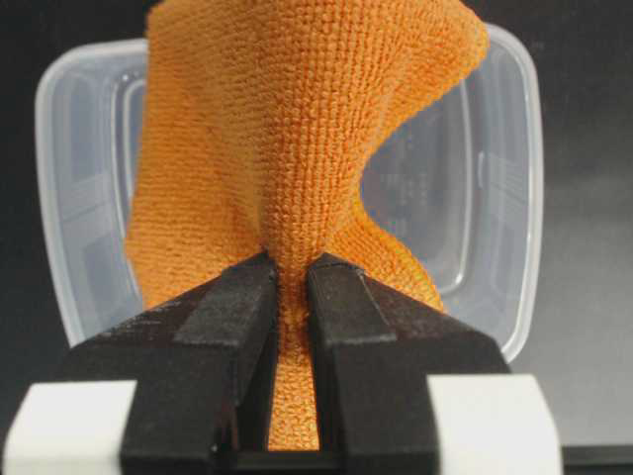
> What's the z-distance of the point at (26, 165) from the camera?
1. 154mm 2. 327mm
2
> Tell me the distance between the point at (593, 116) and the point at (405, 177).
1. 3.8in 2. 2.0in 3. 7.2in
1
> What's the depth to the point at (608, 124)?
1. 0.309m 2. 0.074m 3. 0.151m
1
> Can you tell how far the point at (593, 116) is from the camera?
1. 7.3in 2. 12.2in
2
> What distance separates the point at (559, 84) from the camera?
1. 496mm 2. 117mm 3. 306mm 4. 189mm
3
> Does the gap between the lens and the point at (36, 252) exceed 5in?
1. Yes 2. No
1
